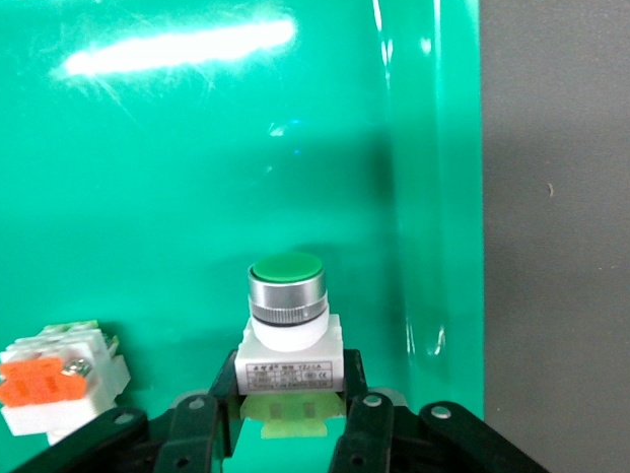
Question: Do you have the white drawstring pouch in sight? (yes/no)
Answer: no

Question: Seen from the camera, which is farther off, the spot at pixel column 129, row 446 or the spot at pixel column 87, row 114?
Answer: the spot at pixel column 87, row 114

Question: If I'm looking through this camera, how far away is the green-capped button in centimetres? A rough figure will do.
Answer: 13 cm

